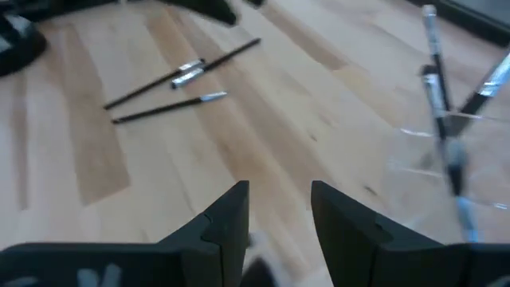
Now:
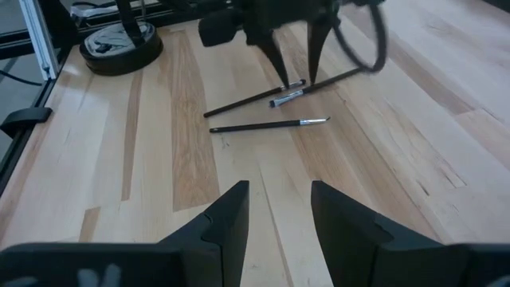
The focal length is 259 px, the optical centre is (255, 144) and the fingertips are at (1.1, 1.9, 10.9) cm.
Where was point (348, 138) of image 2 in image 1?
[248, 107]
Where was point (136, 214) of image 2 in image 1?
[40, 219]
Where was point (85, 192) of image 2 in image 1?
out of view
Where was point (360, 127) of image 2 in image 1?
[258, 95]
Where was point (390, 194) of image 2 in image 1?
[286, 146]
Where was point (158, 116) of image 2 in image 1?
[51, 117]
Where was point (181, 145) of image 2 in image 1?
[82, 142]
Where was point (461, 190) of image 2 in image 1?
[336, 130]
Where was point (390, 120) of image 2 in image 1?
[283, 84]
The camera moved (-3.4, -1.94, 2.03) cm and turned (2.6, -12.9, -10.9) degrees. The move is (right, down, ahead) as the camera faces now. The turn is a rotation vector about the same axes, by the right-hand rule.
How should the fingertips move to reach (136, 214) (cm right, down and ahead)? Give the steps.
Same point in image 1: (40, 219)
Lens distortion: small
With the camera's turn undone = (40, 219) rotated by (-2.6, 12.9, 10.9) degrees = (113, 189)
Disparity in y = 189 − 214 = -25 px
Pixels from centre = 189 − 144 = 45 px
Depth = (focal length × move down − pixels from centre × move ahead) / disparity = (259 × (-1.94) − 45 × 2.03) / (-25) = (-502.46 − 91.35) / (-25) = -593.81 / (-25) = 23.8 cm
Right of the camera = (x − centre x) × depth / focal length = (136 − 255) × 23.8 / 259 = -10.9 cm
Down from the camera = (y − centre y) × depth / focal length = (214 − 144) × 23.8 / 259 = 6.4 cm
From the fingertips = (right, down, depth) − fingertips = (-10.9, 6.4, 23.8) − (1.1, 1.9, 10.9) = (-12.0, 4.5, 12.9) cm
Between the fingers? no
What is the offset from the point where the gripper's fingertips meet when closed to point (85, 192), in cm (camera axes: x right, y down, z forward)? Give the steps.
Same point in image 1: out of view, so can't triangulate
Depth ≈ 26.3 cm
Right of the camera ≈ -17.5 cm
Down from the camera ≈ 4.9 cm
From the fingertips = (right, down, depth) − fingertips = (-17.5, 4.9, 26.3) − (1.1, 1.9, 10.9) = (-18.6, 3.0, 15.4) cm
Between the fingers? no
